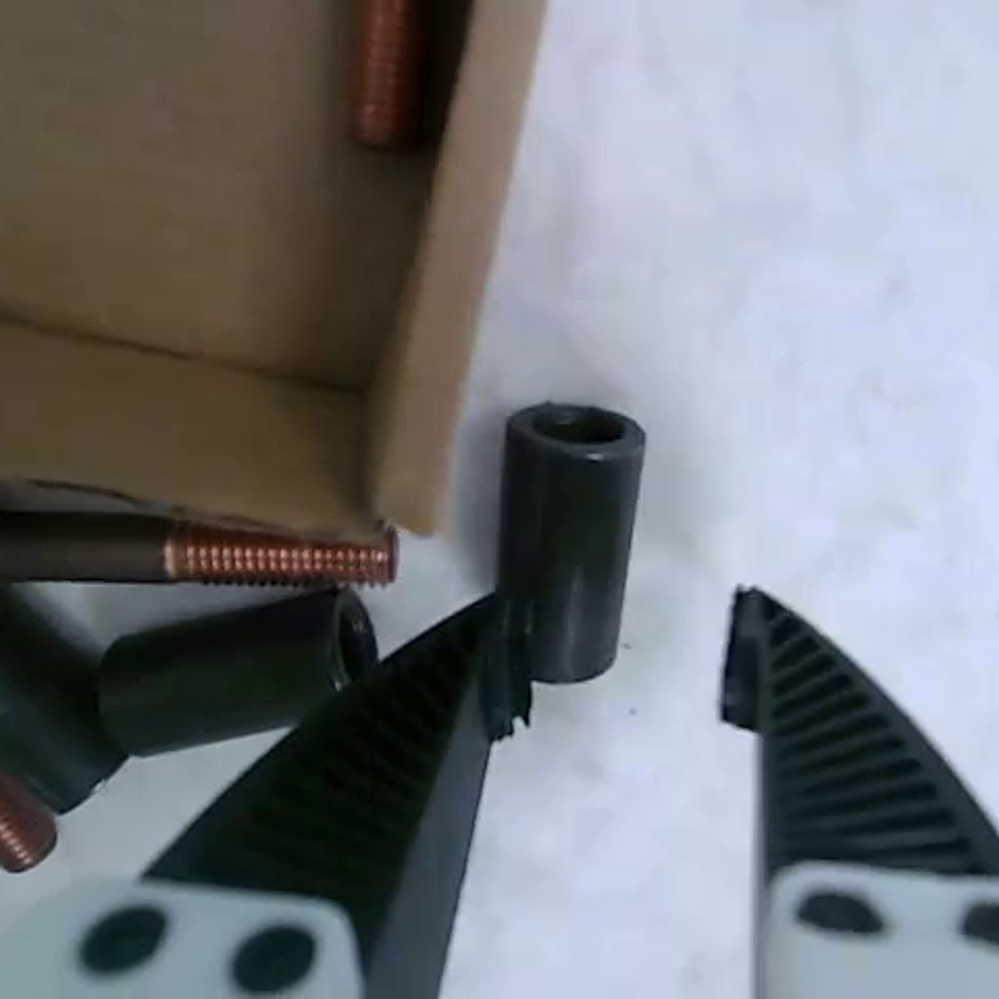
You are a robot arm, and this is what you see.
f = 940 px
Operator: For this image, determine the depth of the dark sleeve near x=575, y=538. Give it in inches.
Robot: Maybe 4.8 inches.
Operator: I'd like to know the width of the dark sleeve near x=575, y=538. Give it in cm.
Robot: Approximately 1.7 centimetres.
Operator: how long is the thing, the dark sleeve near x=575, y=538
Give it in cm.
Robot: I'd guess 3.8 centimetres.
